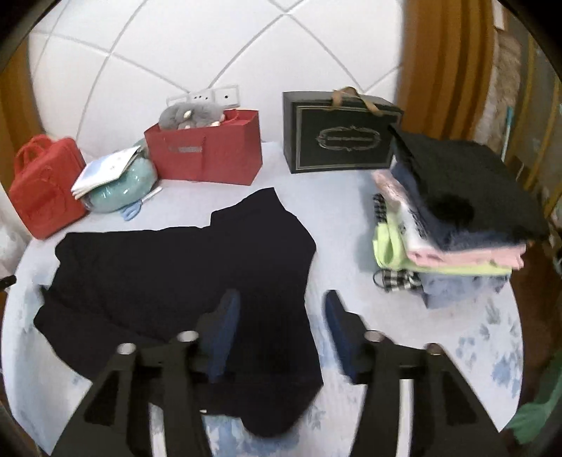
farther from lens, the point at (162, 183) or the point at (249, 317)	the point at (162, 183)
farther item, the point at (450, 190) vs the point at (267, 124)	the point at (267, 124)
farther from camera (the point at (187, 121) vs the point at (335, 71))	the point at (335, 71)
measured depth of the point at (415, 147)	10.6 in
